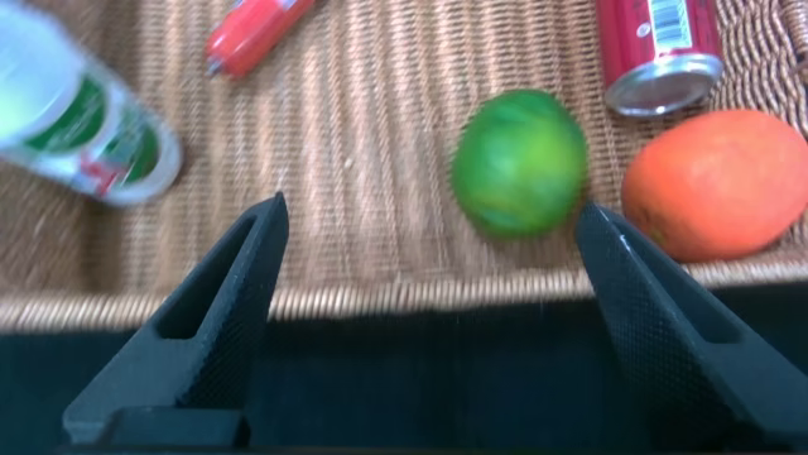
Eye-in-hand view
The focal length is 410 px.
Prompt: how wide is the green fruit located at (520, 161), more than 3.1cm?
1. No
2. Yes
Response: 2.

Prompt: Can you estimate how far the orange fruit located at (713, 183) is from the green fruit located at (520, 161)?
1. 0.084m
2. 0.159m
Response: 1.

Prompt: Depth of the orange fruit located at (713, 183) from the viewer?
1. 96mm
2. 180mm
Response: 2.

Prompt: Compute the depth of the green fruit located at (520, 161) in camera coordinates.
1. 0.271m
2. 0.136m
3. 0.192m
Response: 3.

